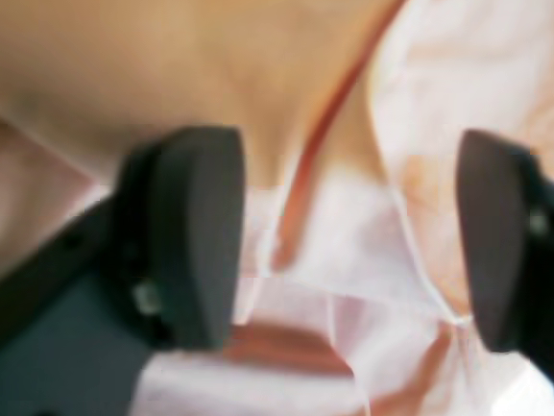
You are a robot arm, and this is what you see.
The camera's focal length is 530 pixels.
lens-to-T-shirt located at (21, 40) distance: 15 cm
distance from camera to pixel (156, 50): 15 cm
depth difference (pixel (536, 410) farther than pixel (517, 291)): 13 cm
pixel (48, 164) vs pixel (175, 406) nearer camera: pixel (48, 164)
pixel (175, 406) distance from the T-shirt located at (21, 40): 12 cm
